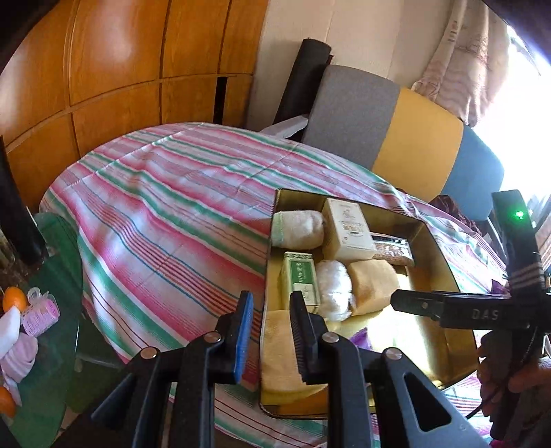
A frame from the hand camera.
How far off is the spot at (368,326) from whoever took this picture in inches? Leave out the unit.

8.5

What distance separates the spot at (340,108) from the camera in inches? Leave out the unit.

32.5

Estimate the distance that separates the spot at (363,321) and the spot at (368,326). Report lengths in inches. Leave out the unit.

0.4

